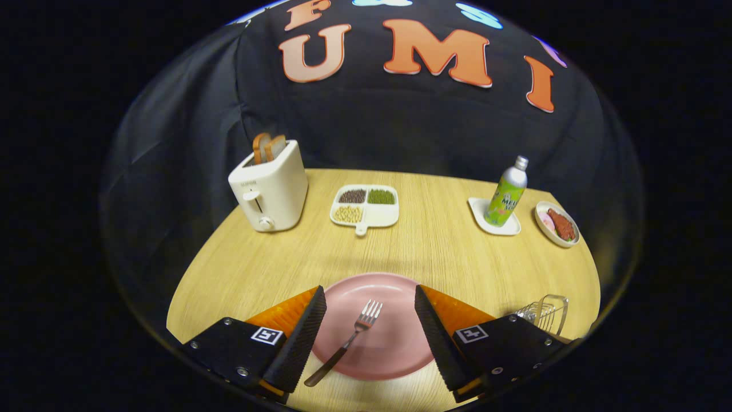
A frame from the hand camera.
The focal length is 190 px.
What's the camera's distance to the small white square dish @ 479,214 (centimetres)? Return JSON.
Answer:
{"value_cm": 42.7}
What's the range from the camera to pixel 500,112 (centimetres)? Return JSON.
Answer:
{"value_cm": 42.2}
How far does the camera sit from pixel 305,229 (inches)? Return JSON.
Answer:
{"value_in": 16.0}
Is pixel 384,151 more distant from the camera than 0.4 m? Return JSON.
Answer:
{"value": true}
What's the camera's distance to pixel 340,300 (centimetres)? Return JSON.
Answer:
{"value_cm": 25.9}
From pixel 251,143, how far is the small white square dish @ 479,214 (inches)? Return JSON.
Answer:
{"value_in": 37.5}
